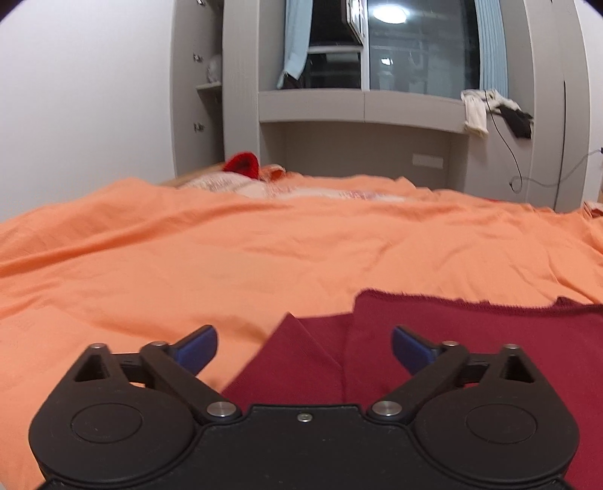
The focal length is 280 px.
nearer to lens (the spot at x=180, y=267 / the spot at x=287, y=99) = The spot at x=180, y=267
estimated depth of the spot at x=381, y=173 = 210 cm
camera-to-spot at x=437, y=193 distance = 106 cm
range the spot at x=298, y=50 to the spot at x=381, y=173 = 117 cm
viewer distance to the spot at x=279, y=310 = 26 cm
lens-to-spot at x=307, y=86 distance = 212 cm
